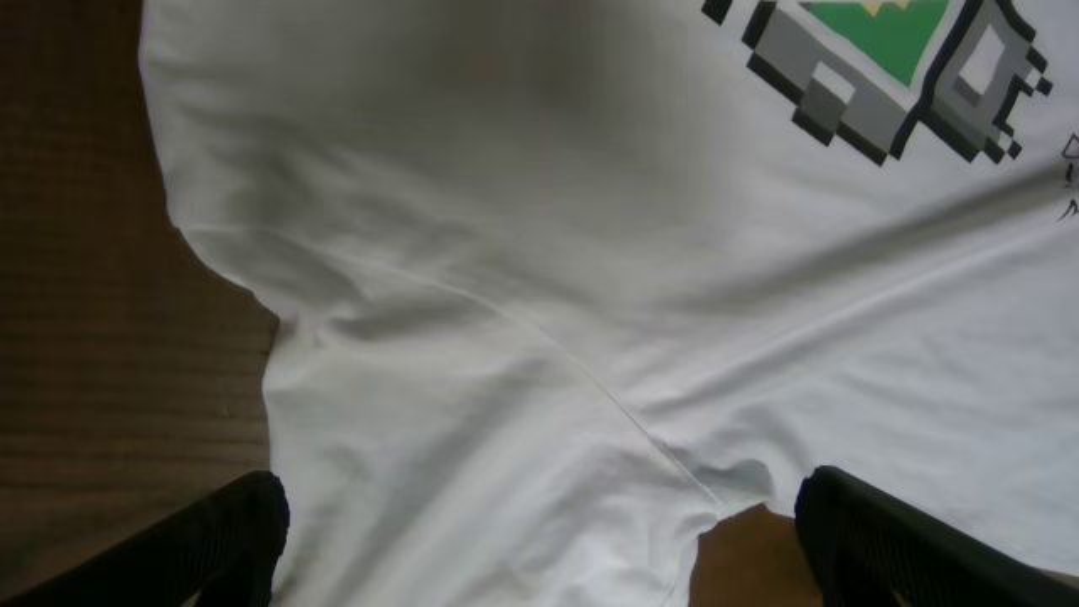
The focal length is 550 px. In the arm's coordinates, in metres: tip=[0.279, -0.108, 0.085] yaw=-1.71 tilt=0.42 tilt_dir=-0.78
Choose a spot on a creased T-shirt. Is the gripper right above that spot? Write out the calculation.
Creased T-shirt: pixel (649, 241)
Where the gripper would land: (470, 371)
Error right in the image: about 0.063 m
Error up in the image: about 0.043 m
Image right, in the arm's axes = (cos(yaw), sin(yaw)) = (cos(-1.71), sin(-1.71)) = (-0.139, -0.990)
Image up, in the arm's axes = (-sin(yaw), cos(yaw)) = (0.990, -0.139)
Move = error right * image right + error up * image up = 0.063 * (-0.139, -0.990) + 0.043 * (0.990, -0.139) = (0.034, -0.068) m
Target = tip + move = (0.279, -0.108) + (0.034, -0.068) = (0.313, -0.176) m
Length of the move = sqrt(0.034^2 + (-0.068)^2) = 0.076 m
Lined up (within 0.02 m)? 0.076 >= 0.02, so no
